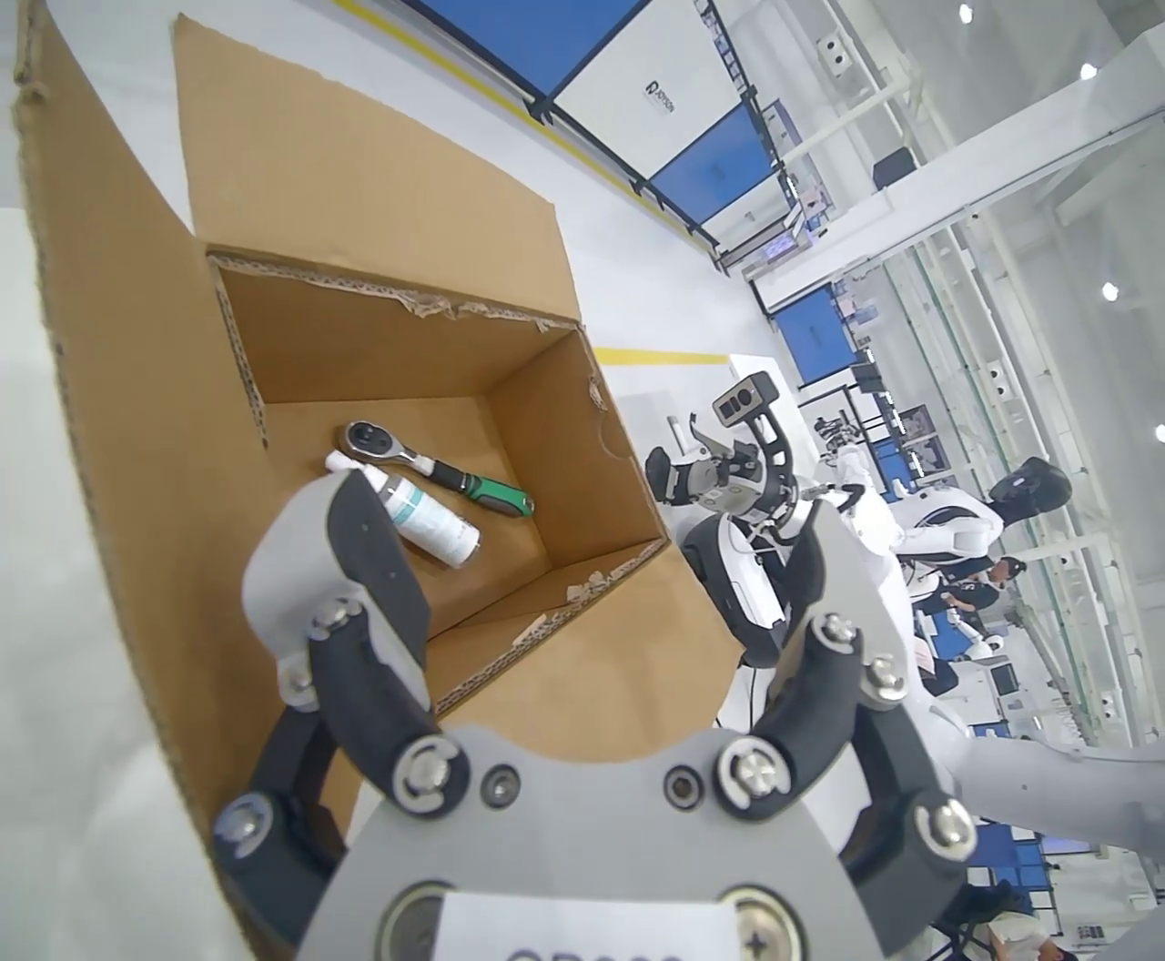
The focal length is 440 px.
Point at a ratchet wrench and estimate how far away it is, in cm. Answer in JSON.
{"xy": [435, 468], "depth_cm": 40.5}
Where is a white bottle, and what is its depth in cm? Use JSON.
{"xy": [426, 520], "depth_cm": 35.4}
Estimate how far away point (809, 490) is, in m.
0.440
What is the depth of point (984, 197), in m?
4.189
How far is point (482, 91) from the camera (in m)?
2.177
